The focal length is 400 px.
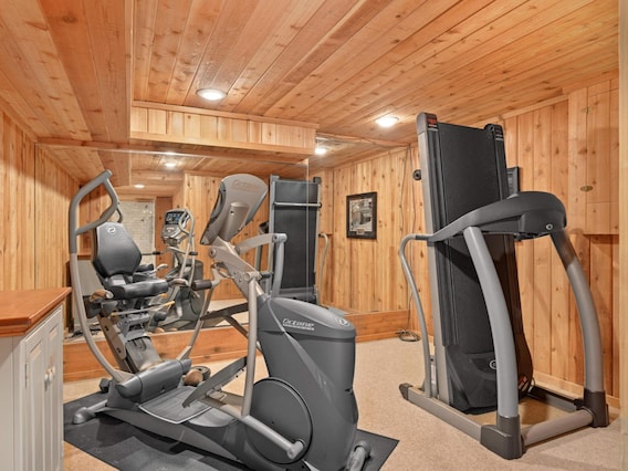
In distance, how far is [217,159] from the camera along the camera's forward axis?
3.73 m

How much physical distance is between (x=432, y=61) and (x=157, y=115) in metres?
2.19

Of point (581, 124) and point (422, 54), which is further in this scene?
point (581, 124)

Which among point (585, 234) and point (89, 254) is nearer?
point (585, 234)

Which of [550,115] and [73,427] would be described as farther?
[550,115]

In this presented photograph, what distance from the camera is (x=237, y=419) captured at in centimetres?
205

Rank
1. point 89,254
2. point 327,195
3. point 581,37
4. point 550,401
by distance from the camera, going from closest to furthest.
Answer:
point 581,37
point 550,401
point 89,254
point 327,195

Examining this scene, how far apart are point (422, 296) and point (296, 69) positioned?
3.00m

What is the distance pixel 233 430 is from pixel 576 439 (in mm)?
1984

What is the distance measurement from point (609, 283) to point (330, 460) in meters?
2.33

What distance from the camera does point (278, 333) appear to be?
200 centimetres

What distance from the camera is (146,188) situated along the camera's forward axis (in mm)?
3700

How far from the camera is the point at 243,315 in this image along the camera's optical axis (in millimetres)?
2826

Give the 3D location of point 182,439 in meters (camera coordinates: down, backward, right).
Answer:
(1.12, -2.20, -0.72)

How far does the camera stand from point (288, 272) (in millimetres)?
4317

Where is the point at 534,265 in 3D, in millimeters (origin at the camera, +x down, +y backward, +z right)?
(252, -3407, 1823)

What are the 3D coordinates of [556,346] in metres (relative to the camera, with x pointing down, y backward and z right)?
(0.87, -3.24, 1.91)

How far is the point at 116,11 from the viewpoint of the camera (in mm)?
1306

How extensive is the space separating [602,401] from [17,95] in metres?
3.81

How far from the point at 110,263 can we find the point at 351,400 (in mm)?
1834

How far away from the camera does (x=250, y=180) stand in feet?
7.89

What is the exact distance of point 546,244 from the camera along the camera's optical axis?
10.8 ft

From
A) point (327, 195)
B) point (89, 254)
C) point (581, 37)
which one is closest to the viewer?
point (581, 37)
